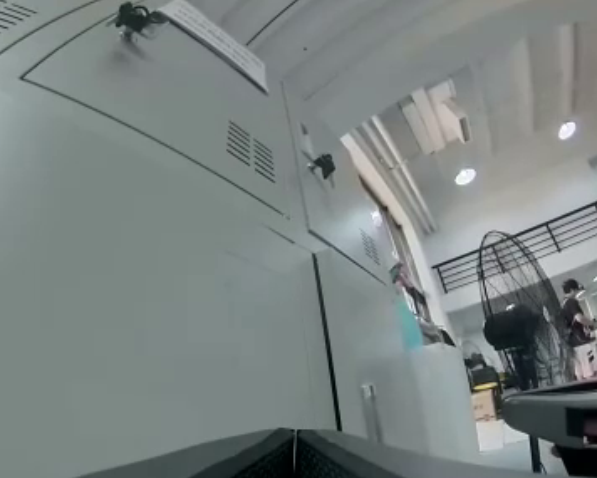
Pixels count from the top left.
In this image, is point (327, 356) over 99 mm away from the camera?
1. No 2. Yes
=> 2
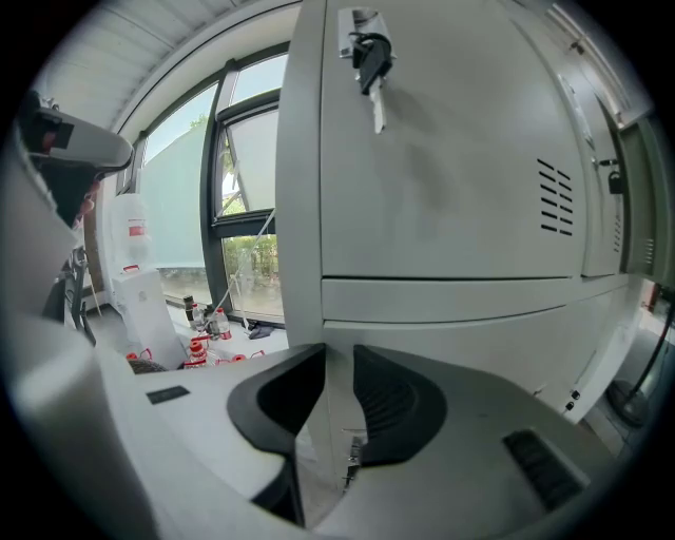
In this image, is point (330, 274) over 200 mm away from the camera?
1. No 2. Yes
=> 1
